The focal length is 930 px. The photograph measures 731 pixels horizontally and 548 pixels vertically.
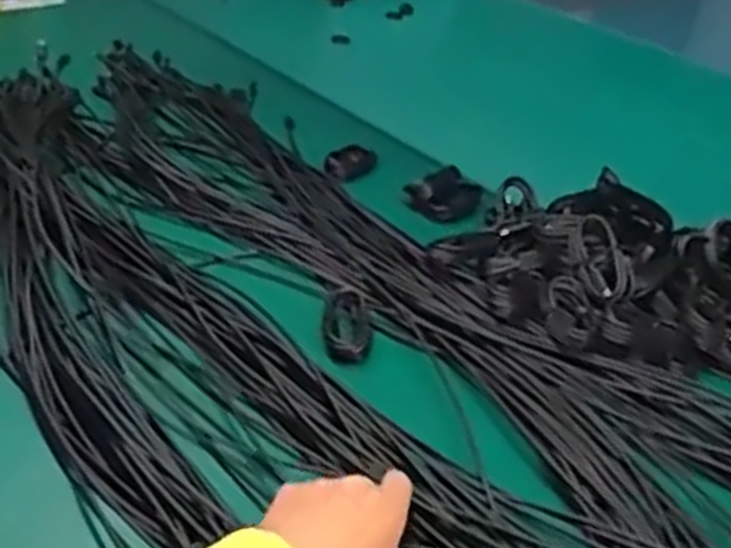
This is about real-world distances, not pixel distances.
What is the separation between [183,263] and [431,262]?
22.1 cm

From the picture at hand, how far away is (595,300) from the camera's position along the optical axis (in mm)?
760

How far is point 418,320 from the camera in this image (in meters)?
0.77

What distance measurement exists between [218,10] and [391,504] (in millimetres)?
1232

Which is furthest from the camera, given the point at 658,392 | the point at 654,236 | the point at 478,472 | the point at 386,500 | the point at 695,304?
the point at 654,236

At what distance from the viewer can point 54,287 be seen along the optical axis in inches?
29.29

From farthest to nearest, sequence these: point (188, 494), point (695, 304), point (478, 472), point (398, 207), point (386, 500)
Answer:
point (398, 207), point (695, 304), point (478, 472), point (188, 494), point (386, 500)

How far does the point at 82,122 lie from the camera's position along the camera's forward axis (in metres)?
1.05

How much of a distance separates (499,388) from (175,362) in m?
0.25

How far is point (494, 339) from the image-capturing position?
2.463 feet

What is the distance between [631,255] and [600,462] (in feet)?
0.81

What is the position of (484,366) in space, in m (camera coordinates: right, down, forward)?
(0.093, 0.072, 0.723)

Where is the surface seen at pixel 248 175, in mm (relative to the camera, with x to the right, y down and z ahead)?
(-123, -104, 979)

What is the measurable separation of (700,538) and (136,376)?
0.40m

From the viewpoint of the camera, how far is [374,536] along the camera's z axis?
19.03 inches

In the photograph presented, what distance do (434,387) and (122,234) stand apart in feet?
1.09

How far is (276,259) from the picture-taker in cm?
84.4

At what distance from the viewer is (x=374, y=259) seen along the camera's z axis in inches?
33.40

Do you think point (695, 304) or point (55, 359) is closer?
point (55, 359)

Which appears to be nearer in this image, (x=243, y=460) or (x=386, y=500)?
(x=386, y=500)

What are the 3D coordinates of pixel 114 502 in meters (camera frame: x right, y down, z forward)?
(-0.155, 0.140, 0.572)

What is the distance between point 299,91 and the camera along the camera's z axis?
46.31 inches

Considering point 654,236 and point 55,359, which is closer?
point 55,359
